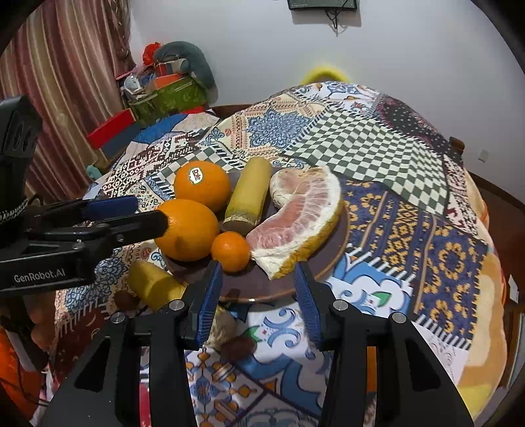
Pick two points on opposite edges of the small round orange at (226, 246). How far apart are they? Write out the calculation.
True span: about 3.3 cm
Edge pixels: (217, 236), (245, 266)
Apparent span = sqrt((245 - 217)^2 + (266 - 236)^2) = 41 px
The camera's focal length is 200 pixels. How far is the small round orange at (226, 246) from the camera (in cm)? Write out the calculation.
Distance = focal length * true span / apparent span = 200 * 3.3 / 41 = 16.1 cm
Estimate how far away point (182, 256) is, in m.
0.159
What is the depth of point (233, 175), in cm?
26.6
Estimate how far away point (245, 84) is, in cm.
128.2
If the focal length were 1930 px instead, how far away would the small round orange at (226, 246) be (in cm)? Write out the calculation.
Distance = focal length * true span / apparent span = 1930 * 3.3 / 41 = 155.3 cm
